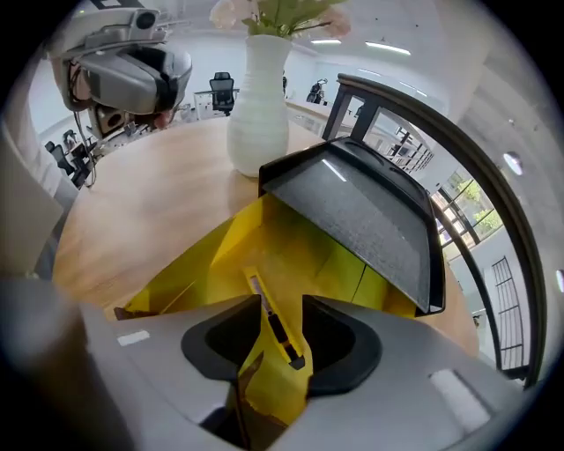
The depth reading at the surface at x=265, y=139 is 0.170 m.
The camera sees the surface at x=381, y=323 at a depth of 0.046 m.
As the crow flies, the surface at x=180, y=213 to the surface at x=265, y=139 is 0.164 m.
